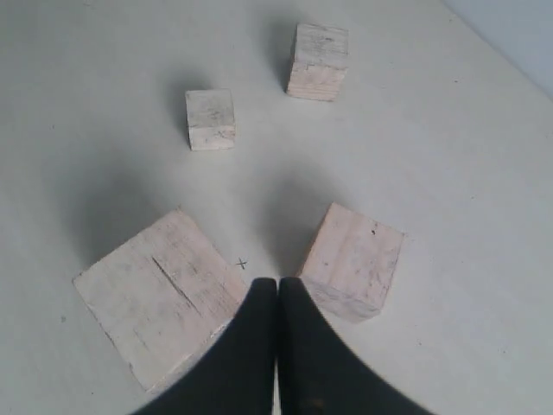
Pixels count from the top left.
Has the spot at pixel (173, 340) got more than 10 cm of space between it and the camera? yes
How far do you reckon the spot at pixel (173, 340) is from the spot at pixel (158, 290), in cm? Around 3 cm, point to point.
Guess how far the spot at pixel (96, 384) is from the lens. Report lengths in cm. I'd say 31 cm.
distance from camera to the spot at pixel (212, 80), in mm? Roughly 427 mm from the viewpoint.
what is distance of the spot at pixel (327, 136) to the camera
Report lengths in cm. About 41 cm.
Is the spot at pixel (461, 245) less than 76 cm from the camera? yes
